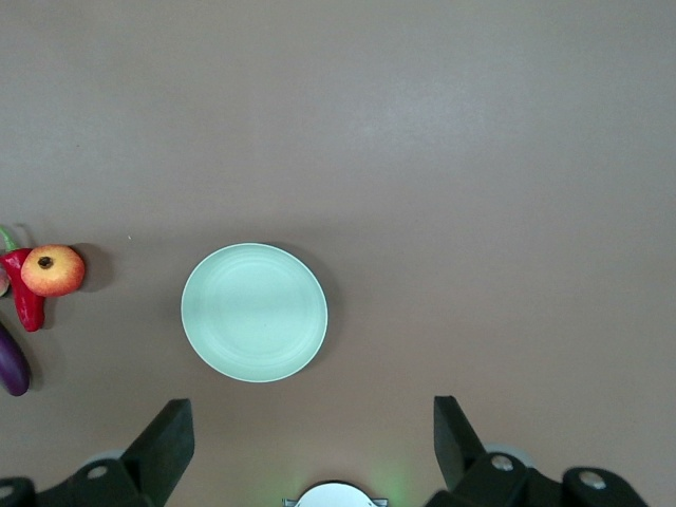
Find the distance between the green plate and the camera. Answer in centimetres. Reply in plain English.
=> Close to 64 centimetres.
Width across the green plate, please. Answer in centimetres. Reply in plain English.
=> It measures about 22 centimetres.
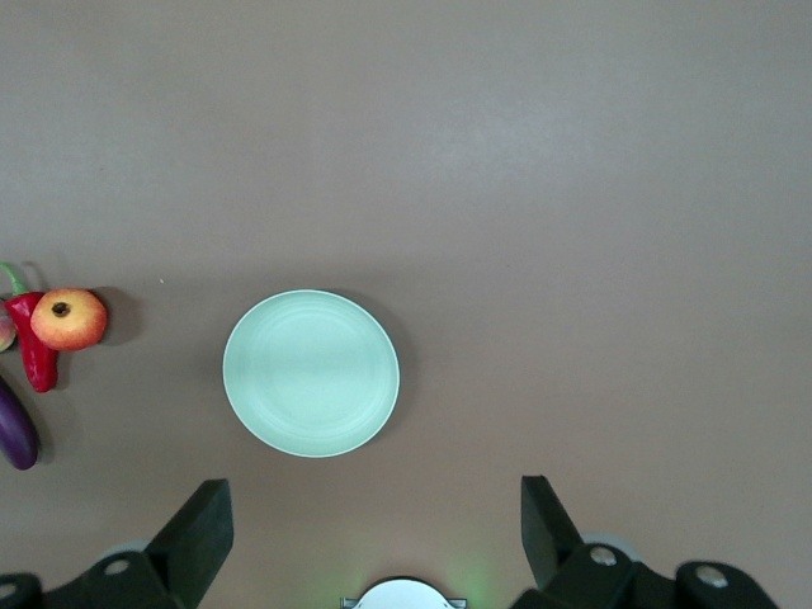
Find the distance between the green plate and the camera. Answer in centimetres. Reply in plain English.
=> Close to 64 centimetres.
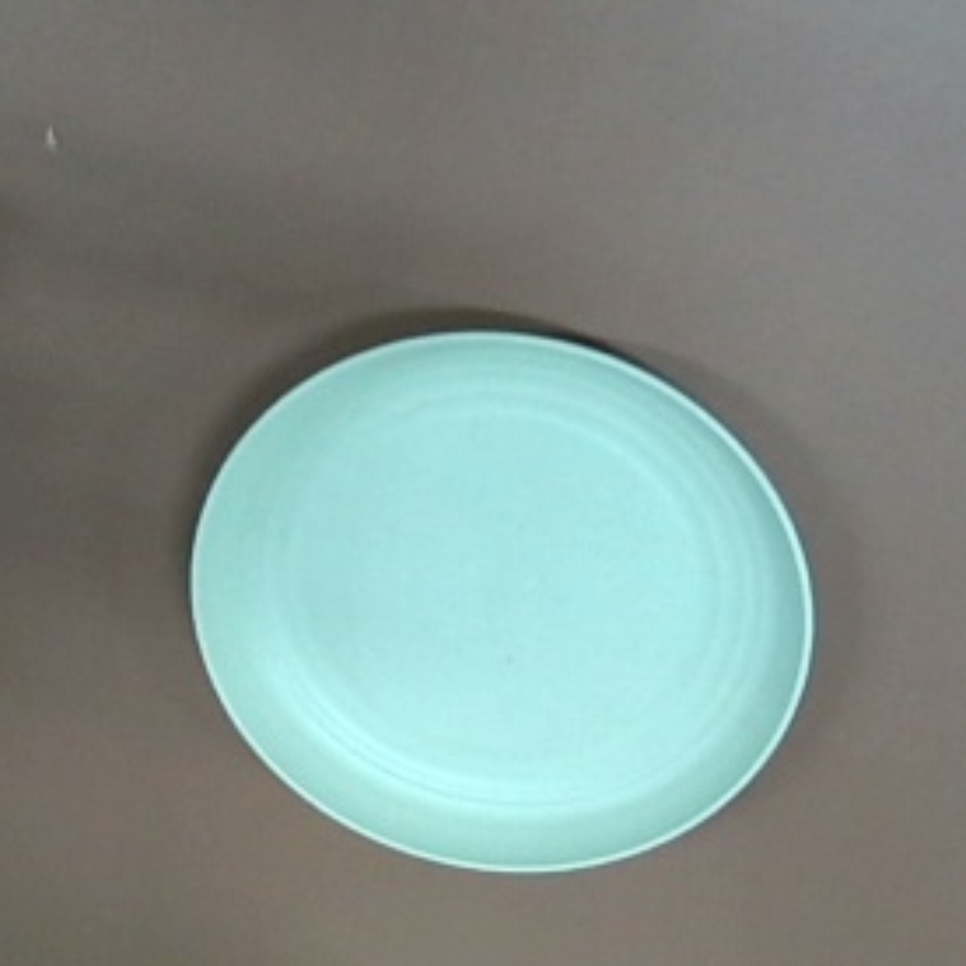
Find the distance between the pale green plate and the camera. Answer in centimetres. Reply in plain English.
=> Close to 50 centimetres.
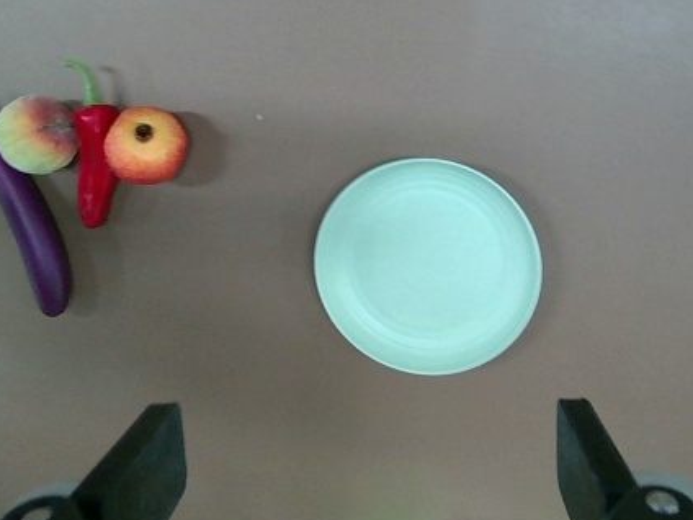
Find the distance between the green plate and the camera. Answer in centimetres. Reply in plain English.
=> Close to 64 centimetres.
